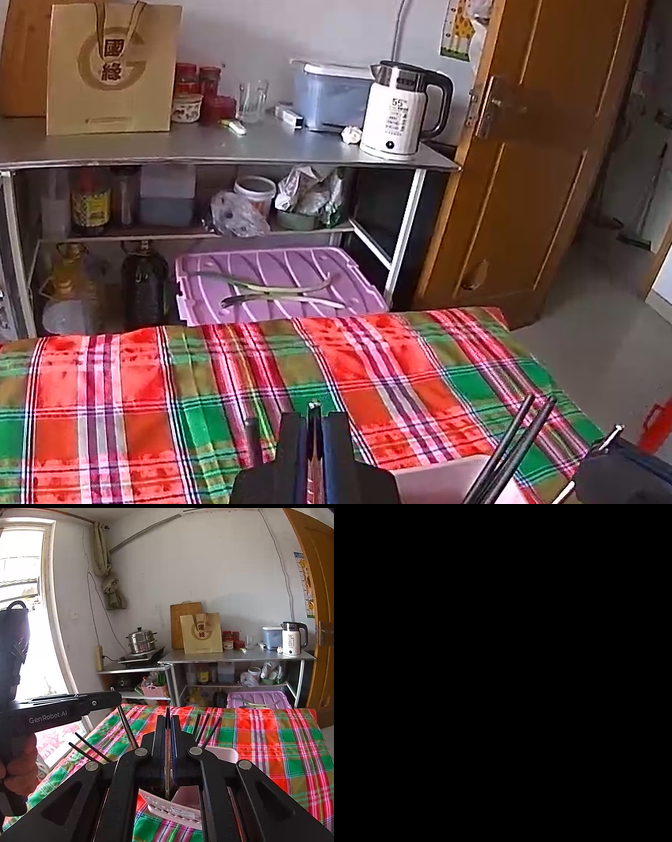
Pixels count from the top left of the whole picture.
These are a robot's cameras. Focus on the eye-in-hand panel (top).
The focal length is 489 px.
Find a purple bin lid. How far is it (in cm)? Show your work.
Pixel: (297, 265)
Edge pixels: (178, 290), (365, 279)
Size in pixels = sqrt((365 - 178)**2 + (290 - 279)**2) = 187 px
Actual size ~ 53.6 cm
Distance = focal length * actual size / size in pixels = 489 * 53.6 / 187 = 140.2 cm
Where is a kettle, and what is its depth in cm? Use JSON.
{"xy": [398, 109], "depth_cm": 109.8}
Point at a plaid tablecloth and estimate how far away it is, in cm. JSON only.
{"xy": [46, 459], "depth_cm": 34.7}
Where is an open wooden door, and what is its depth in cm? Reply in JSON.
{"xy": [545, 62], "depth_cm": 119.2}
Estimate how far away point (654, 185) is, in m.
3.24
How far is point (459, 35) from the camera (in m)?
1.51
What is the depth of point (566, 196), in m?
1.62
